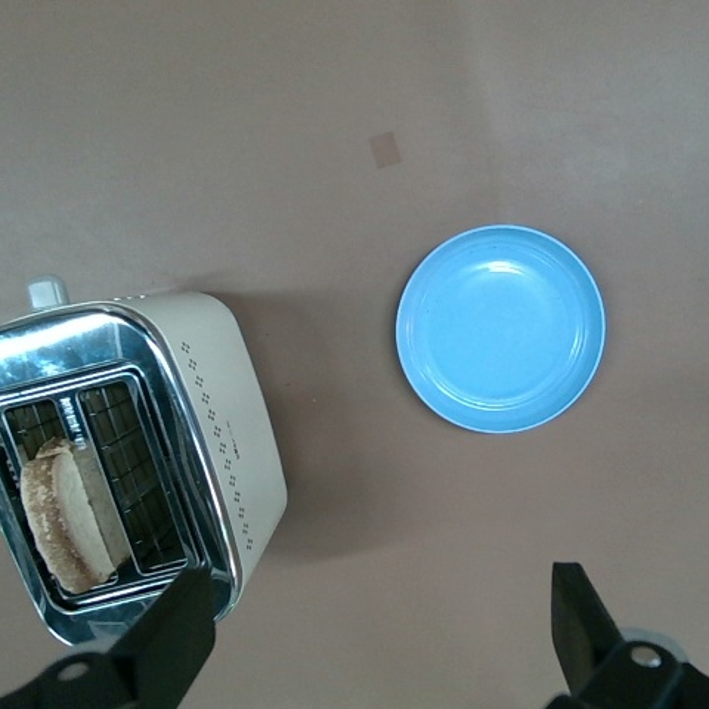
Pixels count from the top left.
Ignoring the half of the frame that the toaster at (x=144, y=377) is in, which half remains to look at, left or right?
right

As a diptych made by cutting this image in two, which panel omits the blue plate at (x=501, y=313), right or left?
left

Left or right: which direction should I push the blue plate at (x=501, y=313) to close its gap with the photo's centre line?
left

